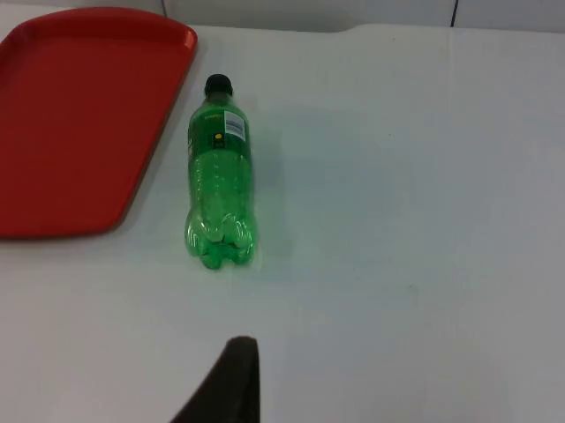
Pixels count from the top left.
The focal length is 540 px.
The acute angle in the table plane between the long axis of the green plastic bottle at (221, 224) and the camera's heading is 0°.
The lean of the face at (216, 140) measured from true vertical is 88°.
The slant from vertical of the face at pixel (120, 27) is 19°.
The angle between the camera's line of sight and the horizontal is 48°.
